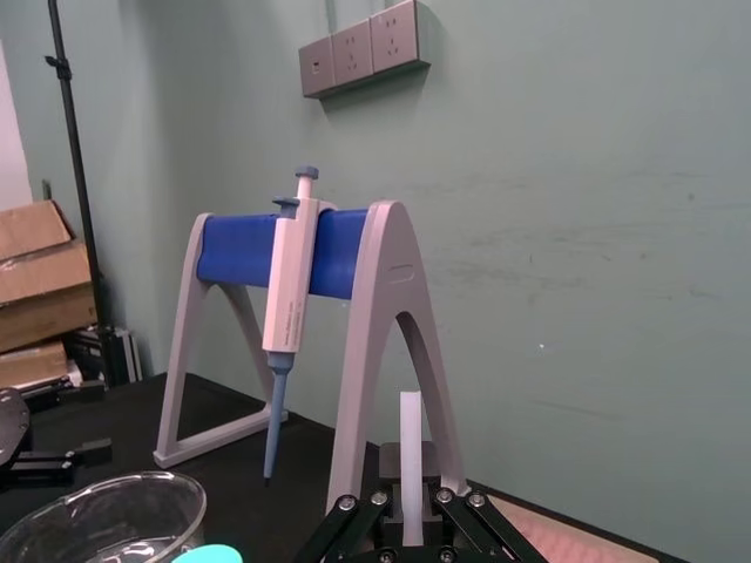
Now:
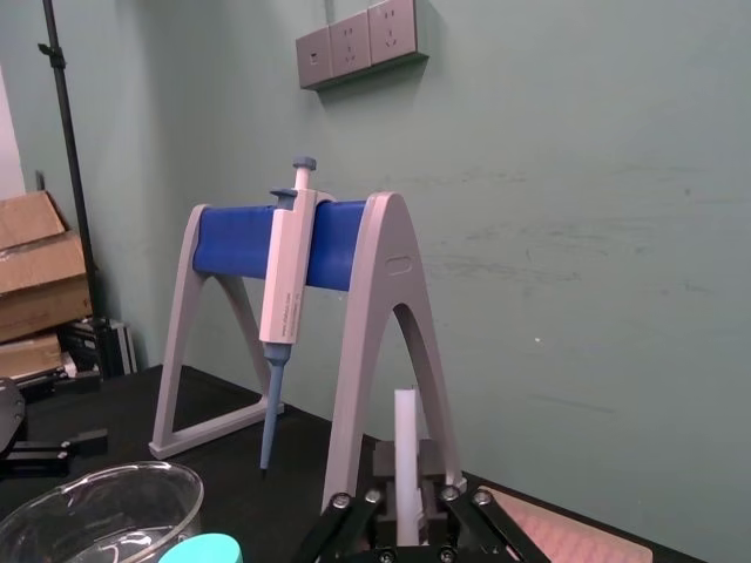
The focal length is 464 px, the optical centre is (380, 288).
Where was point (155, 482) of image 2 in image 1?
[158, 492]
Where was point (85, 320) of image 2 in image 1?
[90, 328]
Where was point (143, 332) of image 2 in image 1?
[148, 339]
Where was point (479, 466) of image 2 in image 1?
[486, 475]
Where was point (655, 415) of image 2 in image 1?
[661, 422]
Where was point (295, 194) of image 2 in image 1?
[297, 203]
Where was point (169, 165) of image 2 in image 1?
[174, 174]
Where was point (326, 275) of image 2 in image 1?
[329, 283]
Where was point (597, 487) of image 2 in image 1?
[604, 494]
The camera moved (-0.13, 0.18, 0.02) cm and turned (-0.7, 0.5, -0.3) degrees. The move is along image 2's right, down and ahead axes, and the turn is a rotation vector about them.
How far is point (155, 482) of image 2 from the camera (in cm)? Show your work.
In image 1: (158, 492)
Lens distortion: small
Corrected for the turn = (158, 492) rotated by (0.7, -0.5, 0.3) degrees = (153, 485)
Shift in y = 485 - 482 = 3 px, too small to triangulate
Estimated depth ≈ 27.1 cm
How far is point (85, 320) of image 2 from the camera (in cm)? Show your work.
In image 1: (90, 328)
Lens distortion: small
Corrected for the turn = (90, 328) rotated by (0.7, -0.5, 0.3) degrees = (84, 321)
Shift in x = 84 - 85 = -1 px, too small to triangulate
Estimated depth ≈ 161.0 cm
